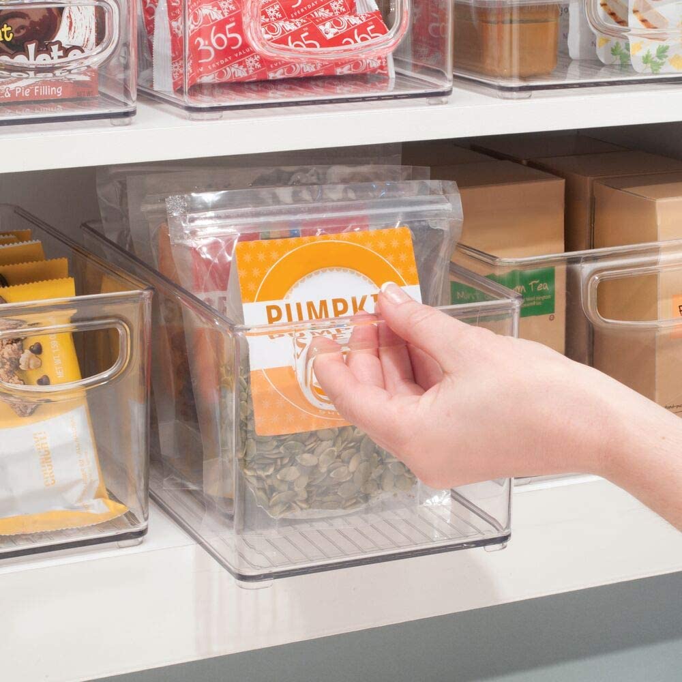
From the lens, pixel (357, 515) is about 88 cm away.
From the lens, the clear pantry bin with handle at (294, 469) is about 85 cm away.
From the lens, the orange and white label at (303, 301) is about 85 cm away.
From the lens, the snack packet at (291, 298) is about 85 cm away.
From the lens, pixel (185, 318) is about 87 cm away.
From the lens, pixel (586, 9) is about 91 cm away.
